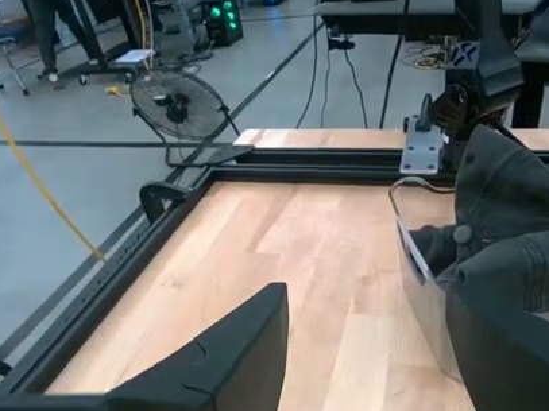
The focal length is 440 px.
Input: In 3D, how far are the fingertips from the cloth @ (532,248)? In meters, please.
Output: About 0.232 m straight-line.
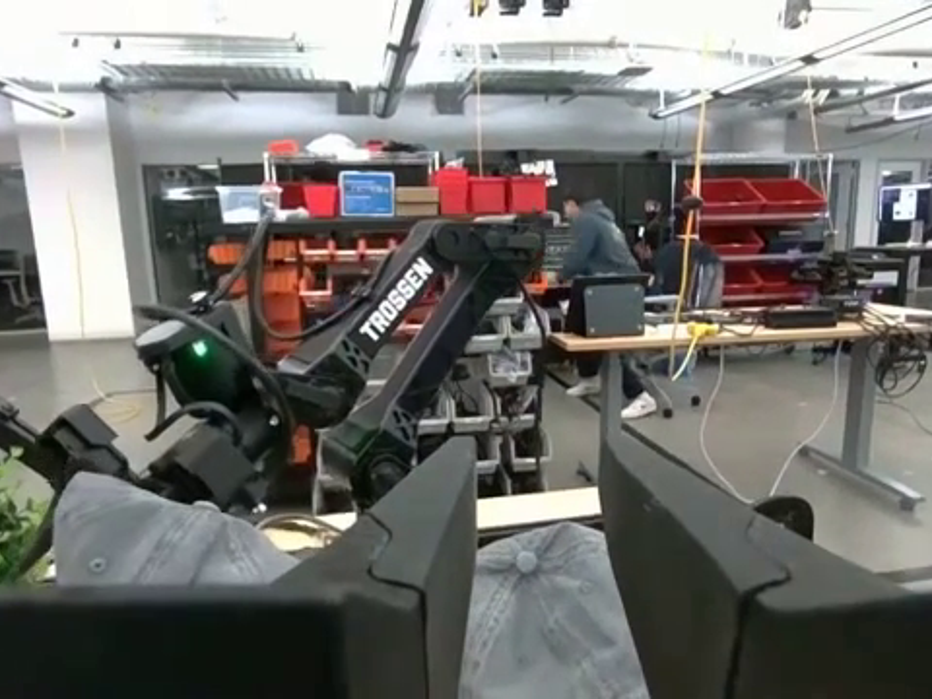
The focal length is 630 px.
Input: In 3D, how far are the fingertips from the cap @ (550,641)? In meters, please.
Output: About 0.316 m straight-line.
